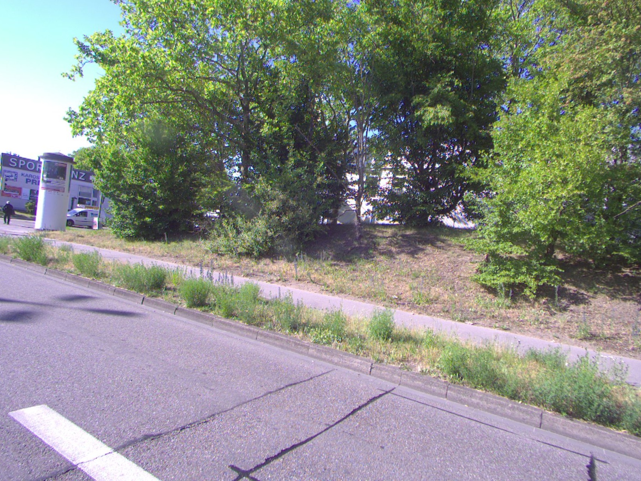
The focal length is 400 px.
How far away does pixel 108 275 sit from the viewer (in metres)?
9.61

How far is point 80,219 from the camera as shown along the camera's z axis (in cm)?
3835

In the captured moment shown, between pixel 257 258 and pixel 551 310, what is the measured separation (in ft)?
29.9

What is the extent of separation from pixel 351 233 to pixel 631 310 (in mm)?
8994

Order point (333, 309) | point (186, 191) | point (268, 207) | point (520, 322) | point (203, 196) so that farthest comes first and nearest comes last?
point (186, 191), point (203, 196), point (268, 207), point (520, 322), point (333, 309)

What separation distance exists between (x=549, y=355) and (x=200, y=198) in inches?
511

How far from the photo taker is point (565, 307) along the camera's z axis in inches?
353

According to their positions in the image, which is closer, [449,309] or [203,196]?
[449,309]

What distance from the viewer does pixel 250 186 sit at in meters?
16.8

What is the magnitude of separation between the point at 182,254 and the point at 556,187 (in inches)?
483

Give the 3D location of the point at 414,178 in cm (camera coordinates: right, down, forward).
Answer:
(368, -235, 1548)

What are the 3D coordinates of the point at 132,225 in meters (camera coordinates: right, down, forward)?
(-8.11, -0.64, 17.37)

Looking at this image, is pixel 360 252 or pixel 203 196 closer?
pixel 360 252

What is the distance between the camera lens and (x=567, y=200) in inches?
393

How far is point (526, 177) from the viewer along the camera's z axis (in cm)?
914

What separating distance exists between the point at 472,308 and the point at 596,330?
2.47 meters

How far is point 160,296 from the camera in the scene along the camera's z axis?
26.2 ft

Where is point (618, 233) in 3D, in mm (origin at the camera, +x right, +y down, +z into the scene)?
(6909, -164, 8979)

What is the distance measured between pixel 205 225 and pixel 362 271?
6942 millimetres

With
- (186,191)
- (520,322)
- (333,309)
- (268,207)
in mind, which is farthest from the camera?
(186,191)

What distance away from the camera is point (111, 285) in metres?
8.80

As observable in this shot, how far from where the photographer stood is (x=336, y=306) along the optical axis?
8.89m

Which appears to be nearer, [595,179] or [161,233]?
[595,179]
